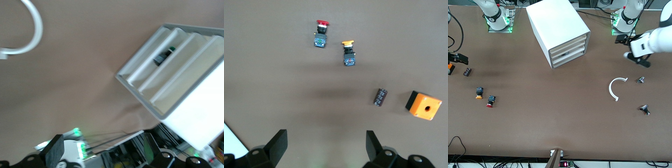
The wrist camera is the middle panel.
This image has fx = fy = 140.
**Question:** Is the orange box at pixel (424, 105) to the gripper's left or to its right?
**Answer:** right

**Question:** What is the depth gap between the gripper fingertips and the orange box at pixel (424, 105), along the approach direction only, in cm? Just the number.
**Answer:** 29.6

